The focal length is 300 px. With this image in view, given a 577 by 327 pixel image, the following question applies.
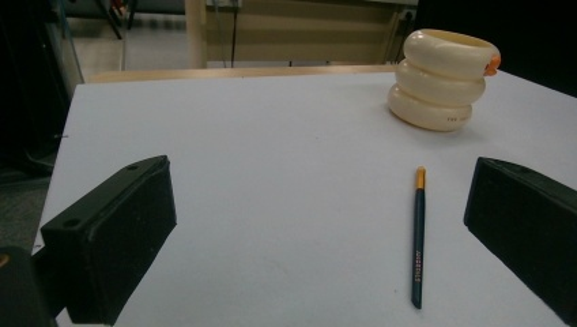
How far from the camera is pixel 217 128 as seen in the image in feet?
0.993

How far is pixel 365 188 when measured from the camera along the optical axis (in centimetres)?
25.3

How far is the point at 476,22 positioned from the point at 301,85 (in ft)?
4.048

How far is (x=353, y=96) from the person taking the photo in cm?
42.6

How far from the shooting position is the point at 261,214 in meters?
0.213

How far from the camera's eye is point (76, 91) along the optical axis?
0.332 m

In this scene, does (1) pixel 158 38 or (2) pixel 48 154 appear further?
(1) pixel 158 38

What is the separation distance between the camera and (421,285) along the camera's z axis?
17.7cm

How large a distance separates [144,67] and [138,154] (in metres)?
2.312

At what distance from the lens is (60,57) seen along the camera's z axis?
1.188 meters

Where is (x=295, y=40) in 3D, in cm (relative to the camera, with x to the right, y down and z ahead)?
(4.2, -70.2, 167.9)

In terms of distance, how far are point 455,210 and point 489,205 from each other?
0.179m

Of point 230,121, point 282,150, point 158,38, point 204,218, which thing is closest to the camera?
point 204,218

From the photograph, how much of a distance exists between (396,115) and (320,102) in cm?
10.1

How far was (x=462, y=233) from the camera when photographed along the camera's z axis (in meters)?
0.222

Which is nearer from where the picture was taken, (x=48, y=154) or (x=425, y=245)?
(x=425, y=245)

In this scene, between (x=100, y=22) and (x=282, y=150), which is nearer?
(x=282, y=150)

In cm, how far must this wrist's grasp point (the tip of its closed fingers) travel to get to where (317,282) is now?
9.2

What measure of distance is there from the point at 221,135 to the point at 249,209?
0.105 meters

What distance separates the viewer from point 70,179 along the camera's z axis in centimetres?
21.7

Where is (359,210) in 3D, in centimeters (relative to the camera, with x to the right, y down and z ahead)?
(5.5, 3.6, 22.9)

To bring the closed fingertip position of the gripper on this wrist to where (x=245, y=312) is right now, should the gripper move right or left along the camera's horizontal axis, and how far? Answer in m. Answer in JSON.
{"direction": "left", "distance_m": 0.032}

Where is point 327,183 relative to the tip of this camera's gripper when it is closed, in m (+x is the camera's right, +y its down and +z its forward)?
(0.023, 0.015, 0.141)

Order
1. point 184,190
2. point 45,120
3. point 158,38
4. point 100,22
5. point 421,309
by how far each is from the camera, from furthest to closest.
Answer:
point 100,22, point 158,38, point 45,120, point 184,190, point 421,309

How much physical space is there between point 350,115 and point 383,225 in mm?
185

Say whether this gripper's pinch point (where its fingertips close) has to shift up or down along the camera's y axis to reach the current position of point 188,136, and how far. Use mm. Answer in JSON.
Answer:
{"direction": "up", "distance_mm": 27}

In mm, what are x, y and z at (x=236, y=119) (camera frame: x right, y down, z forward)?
(-57, -49, 324)
